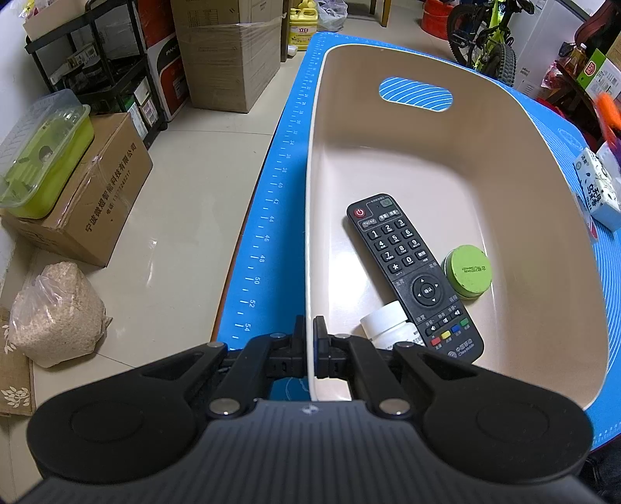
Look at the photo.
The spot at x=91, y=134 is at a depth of 22.5 inches.
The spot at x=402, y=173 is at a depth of 11.4 inches.
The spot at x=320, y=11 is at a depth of 48.8 inches.
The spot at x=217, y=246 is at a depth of 29.2 inches.
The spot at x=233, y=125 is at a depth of 37.3 inches.
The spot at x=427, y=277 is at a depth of 8.6 inches.
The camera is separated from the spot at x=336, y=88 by 9.3 inches.
